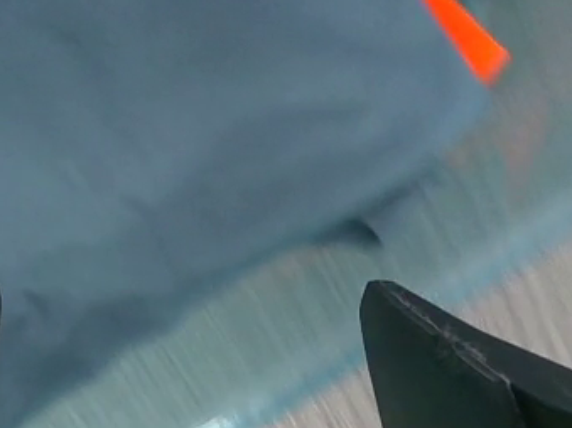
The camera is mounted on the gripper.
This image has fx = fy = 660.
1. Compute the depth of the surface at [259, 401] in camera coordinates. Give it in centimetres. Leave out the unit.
28.9
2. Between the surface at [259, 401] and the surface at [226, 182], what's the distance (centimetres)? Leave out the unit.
11.1
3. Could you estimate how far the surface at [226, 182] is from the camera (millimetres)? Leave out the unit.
229
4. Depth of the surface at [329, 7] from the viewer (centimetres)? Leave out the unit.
22.9
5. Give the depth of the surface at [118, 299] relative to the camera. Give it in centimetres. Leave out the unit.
22.9
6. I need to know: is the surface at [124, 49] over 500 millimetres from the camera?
No
